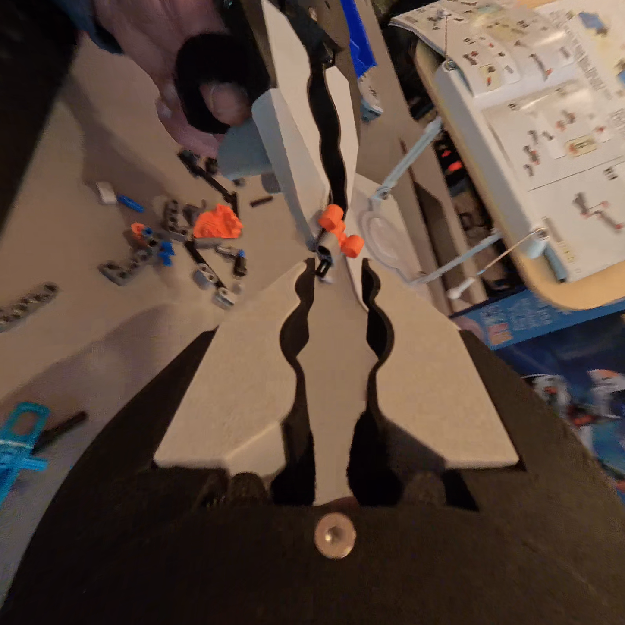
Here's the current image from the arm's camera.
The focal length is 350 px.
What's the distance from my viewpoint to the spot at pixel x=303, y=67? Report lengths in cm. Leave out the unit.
15.0

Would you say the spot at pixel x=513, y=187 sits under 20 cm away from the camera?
no

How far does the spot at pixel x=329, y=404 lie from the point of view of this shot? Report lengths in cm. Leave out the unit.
29.6

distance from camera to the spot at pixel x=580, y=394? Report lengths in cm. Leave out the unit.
31.9

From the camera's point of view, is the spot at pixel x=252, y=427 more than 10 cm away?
no

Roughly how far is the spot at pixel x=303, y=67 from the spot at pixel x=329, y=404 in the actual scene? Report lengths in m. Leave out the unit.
0.237

